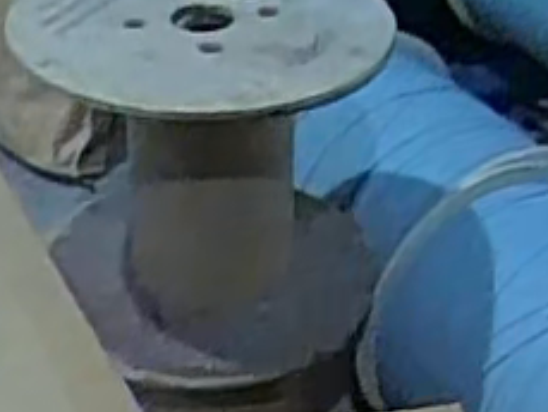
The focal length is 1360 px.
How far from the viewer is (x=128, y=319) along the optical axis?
122.1 centimetres

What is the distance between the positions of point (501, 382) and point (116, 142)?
0.842m

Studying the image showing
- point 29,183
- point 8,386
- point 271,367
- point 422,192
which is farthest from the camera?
point 29,183

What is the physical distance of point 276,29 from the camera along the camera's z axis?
1.212 metres

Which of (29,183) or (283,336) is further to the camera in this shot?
(29,183)

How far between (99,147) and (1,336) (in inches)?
55.07

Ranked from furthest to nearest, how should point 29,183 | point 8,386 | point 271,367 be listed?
point 29,183
point 271,367
point 8,386

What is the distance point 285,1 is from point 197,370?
351mm

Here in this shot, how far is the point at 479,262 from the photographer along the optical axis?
141.6cm

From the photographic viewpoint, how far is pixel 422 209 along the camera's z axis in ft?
4.591

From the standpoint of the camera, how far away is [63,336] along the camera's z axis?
1.897ft

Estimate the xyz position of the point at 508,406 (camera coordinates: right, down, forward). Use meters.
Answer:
(0.223, 0.190, 1.286)

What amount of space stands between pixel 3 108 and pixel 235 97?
94.6cm

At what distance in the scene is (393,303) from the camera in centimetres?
136.0

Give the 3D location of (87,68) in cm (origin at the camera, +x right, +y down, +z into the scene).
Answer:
(-15.6, -11.5, 114.3)

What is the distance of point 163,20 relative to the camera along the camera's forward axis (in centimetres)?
121.1

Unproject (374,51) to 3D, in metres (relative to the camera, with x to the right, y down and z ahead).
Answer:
(0.087, -0.134, 1.179)

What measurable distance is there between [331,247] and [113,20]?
1.046ft

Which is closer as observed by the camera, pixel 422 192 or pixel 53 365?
pixel 53 365

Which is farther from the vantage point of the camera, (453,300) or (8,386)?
(453,300)

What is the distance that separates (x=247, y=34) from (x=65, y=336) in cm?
65.3

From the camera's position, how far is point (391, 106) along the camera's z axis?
156.2cm

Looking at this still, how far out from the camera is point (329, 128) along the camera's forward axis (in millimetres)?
1508
